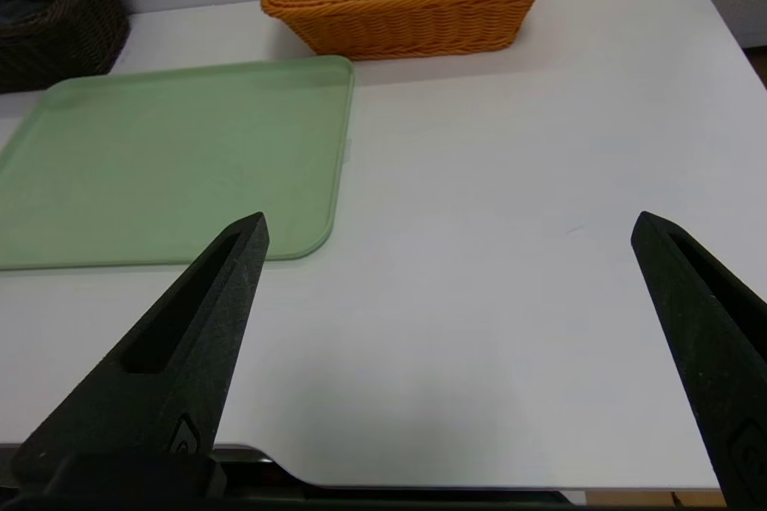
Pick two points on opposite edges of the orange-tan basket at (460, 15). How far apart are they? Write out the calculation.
Real size ≈ 24.1 cm
Edges: (282, 19), (523, 19)
Size in the image = 523 − 282 = 241 px
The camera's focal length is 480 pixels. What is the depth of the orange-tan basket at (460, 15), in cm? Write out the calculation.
Distance from the camera = focal length × real size ÷ size in the image = 480 × 24.1 ÷ 241 = 48.0 cm
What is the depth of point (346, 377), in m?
0.33
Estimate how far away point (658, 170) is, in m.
0.41
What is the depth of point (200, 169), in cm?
46.6
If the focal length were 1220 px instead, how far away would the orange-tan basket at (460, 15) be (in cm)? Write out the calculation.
Distance from the camera = focal length × real size ÷ size in the image = 1220 × 24.1 ÷ 241 = 122.0 cm
